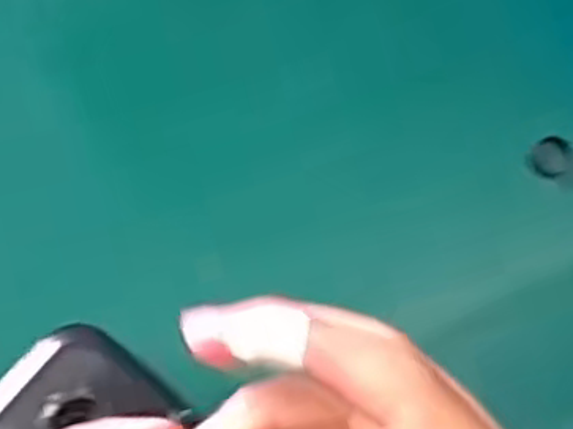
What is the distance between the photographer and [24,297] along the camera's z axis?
34.8cm

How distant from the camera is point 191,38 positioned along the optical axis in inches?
14.76

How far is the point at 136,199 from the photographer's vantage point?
36.8 cm

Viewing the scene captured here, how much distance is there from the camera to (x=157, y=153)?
14.65 inches

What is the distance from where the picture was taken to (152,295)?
36.7 centimetres

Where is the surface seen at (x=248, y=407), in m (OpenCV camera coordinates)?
(-0.010, 0.050, 0.263)

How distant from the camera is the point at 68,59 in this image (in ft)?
1.18

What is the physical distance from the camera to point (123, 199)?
36.6cm

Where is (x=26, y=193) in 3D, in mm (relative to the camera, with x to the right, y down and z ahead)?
(-93, -8, 352)

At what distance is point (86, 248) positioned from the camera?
1.181 feet

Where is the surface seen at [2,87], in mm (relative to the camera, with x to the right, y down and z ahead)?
(-102, -46, 350)

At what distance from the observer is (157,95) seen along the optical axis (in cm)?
37.2
